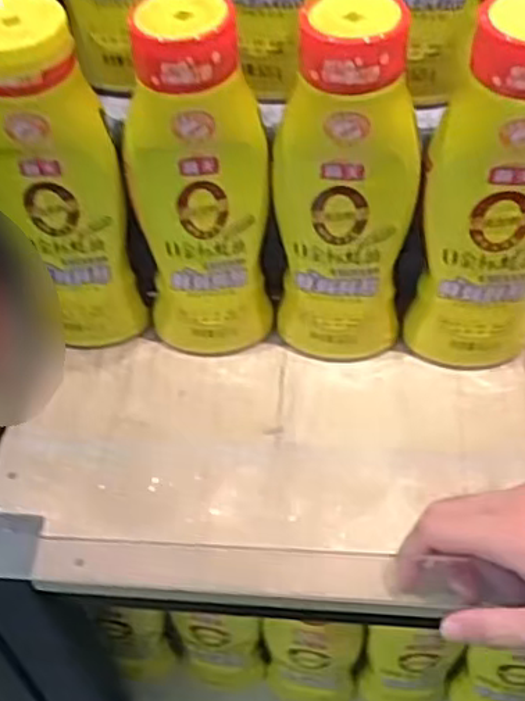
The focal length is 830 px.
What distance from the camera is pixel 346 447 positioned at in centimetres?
50.8

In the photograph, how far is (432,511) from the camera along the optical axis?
1.398ft

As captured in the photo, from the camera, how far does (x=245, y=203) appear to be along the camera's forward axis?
47.6 cm

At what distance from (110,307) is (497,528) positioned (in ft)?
0.912

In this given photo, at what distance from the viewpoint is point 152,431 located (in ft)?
1.680

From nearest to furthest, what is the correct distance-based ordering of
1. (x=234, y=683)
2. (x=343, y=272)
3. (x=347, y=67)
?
(x=347, y=67) → (x=343, y=272) → (x=234, y=683)

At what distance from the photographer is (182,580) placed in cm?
44.5

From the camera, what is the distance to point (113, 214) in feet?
1.598

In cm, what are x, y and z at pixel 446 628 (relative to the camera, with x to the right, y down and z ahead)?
(9.3, 14.0, 41.4)

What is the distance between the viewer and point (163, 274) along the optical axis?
0.517 meters

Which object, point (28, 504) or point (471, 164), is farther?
point (28, 504)

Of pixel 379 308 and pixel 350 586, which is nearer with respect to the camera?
pixel 350 586

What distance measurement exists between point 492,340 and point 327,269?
4.56 inches

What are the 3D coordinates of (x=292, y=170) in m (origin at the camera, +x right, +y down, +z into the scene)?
(0.016, -0.097, 0.458)

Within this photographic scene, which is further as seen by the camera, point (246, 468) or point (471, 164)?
point (246, 468)

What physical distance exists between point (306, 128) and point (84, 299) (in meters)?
0.188

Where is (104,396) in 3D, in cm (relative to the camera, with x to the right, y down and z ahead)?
(-10.3, 3.0, 53.9)

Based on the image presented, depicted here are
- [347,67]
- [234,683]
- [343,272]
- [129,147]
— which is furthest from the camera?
[234,683]

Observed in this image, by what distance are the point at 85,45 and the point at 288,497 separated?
0.932ft

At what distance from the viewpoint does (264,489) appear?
48.4 centimetres

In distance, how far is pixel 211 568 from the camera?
442mm

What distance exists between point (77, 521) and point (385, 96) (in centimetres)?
28.3

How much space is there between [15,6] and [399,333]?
298 millimetres
